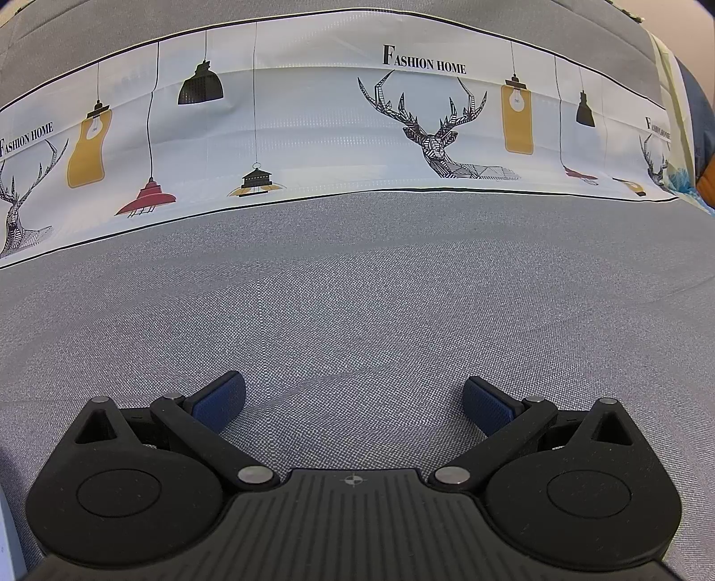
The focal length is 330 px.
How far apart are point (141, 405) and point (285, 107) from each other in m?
0.369

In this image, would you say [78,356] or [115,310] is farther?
[115,310]

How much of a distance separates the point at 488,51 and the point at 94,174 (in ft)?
1.928

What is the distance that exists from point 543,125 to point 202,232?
530 mm

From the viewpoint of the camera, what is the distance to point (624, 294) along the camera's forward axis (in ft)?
0.696

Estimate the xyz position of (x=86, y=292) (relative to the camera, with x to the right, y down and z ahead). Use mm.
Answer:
(-221, -7, 211)

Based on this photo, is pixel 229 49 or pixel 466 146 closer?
pixel 229 49

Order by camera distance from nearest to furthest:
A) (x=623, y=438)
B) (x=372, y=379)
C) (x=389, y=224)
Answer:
(x=623, y=438) < (x=372, y=379) < (x=389, y=224)

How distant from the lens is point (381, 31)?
341 millimetres

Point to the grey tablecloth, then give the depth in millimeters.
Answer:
[358,304], 204 millimeters

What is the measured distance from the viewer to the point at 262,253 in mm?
247

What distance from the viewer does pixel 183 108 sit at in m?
0.328

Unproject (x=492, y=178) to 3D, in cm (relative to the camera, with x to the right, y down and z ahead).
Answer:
(17.6, -15.6, 38.1)

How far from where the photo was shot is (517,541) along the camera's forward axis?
3.8 centimetres

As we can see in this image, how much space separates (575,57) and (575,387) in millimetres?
618

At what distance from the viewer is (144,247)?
0.259m

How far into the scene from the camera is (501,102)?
1.356ft

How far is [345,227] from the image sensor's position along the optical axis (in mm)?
277
